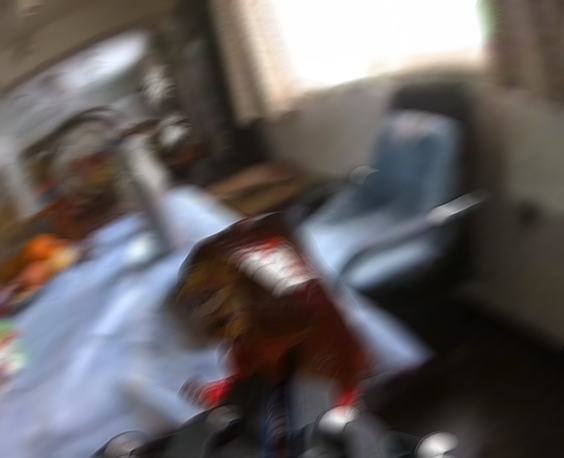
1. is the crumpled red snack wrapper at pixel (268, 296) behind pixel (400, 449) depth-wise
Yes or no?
yes
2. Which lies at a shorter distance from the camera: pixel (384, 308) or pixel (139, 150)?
pixel (139, 150)
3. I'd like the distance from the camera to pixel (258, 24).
about 51.9 in
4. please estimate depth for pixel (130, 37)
about 119.0 in
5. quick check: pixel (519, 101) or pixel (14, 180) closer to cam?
pixel (519, 101)
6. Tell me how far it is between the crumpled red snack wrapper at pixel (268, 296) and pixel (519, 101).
about 34.3 in
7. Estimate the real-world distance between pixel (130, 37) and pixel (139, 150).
about 146.9 in
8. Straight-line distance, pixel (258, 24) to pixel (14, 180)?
about 178.1 in
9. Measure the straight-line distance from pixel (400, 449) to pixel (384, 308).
about 30.0 in
